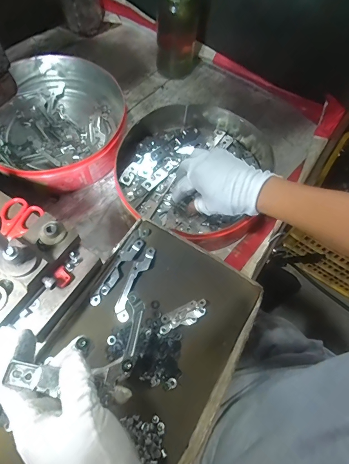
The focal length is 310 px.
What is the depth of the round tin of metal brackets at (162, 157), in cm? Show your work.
Edges: (115, 168), (273, 168)
True size ≈ 26.3 cm
Size in the image = 273 - 115 = 158 px
Depth = focal length · true size / size in the image = 310 · 26.3 / 158 = 51.6 cm
